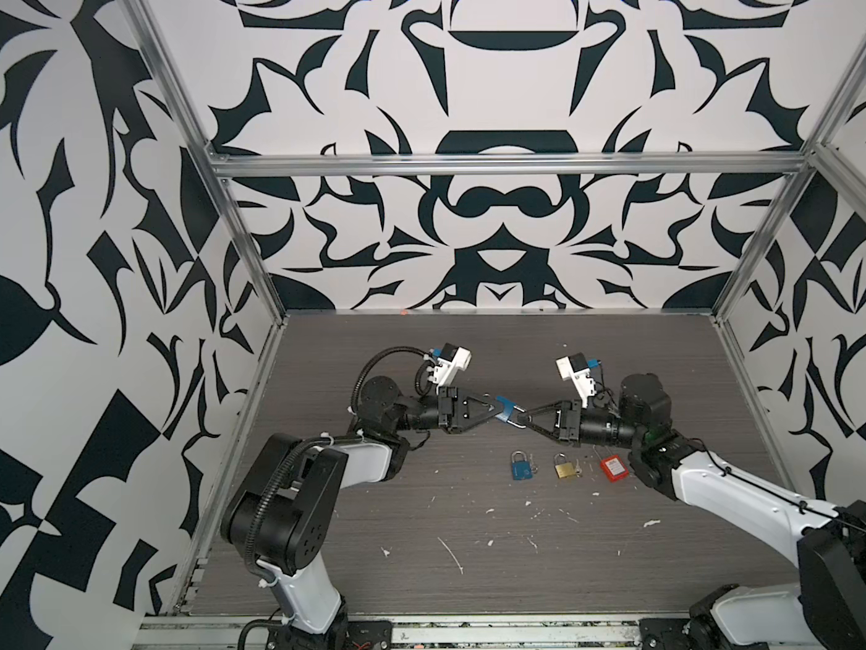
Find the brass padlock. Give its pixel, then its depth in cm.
(564, 468), 96.4 cm
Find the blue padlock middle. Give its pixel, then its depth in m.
(522, 469), 0.950 m
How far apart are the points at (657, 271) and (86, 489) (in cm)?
121.3
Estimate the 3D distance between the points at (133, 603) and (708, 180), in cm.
133.3
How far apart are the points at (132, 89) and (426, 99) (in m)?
0.483
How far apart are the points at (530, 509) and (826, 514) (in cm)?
51.6
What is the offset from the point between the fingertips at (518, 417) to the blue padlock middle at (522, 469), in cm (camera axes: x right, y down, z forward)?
2.3, 12.8, 18.5
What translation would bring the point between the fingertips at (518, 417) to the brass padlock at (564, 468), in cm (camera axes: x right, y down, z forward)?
11.0, 12.9, 19.8
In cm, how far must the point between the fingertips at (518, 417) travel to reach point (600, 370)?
15.1
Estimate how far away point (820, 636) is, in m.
0.466
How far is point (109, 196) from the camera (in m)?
0.709
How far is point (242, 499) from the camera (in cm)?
50.0
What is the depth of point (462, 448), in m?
0.976
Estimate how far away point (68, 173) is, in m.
0.638
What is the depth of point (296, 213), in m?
1.050
